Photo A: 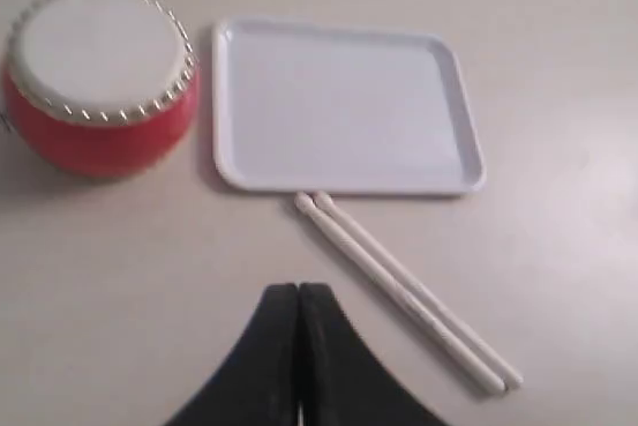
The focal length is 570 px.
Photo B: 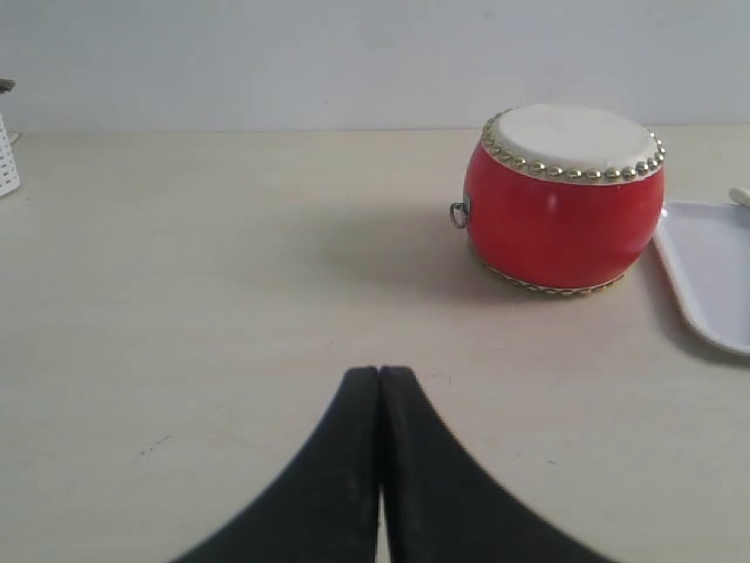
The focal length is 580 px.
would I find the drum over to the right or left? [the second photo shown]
right
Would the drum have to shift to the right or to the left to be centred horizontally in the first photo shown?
right
